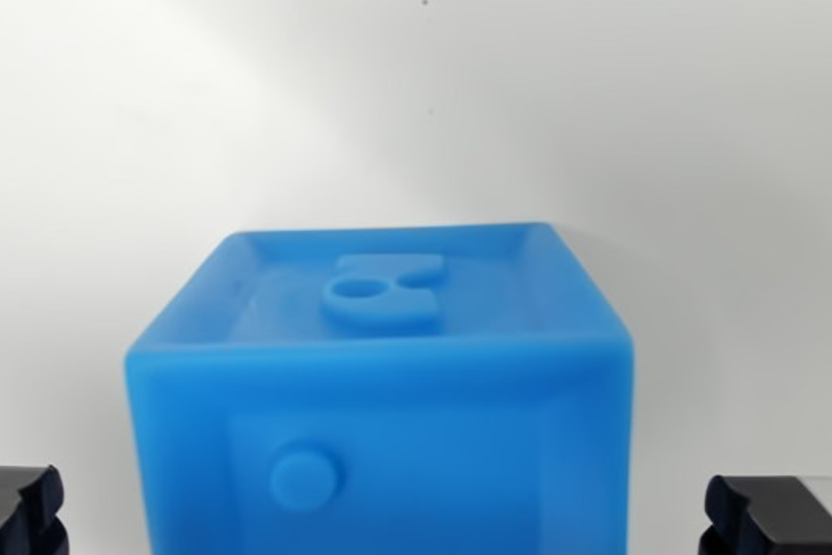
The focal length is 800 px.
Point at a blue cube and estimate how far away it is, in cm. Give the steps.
Location: (382, 417)
Edge pixels: (137, 442), (629, 442)
Size in pixels = 629 - 137 = 492 px
Actual size: about 5.5 cm
Distance from the camera = focal length * actual size / size in pixels = 800 * 5.5 / 492 = 8.9 cm
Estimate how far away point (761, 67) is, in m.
0.127
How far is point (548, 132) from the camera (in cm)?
13.0
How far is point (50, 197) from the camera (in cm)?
13.4
